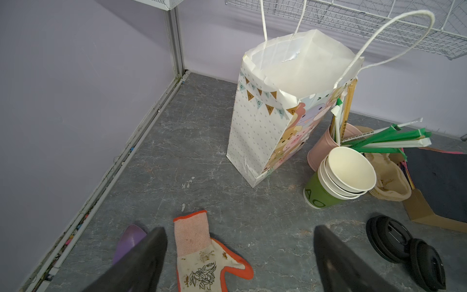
**Question:** Which horizontal direction in the camera image points from the orange-and-white glove near column 205, row 259 toward the purple scoop near column 133, row 234: right or left?
**Answer:** Left.

**Question:** Would taping a card over the left half of the image leave the purple scoop near column 133, row 234 mostly uncovered?
**Answer:** No.

